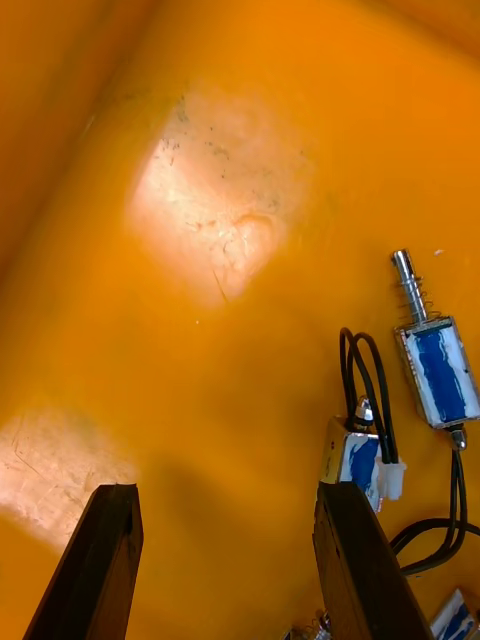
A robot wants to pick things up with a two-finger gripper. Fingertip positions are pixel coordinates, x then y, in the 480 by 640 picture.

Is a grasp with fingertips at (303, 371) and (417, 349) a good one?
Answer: No

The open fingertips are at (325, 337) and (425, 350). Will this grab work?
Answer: No

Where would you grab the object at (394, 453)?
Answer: [[318, 393], [423, 389]]

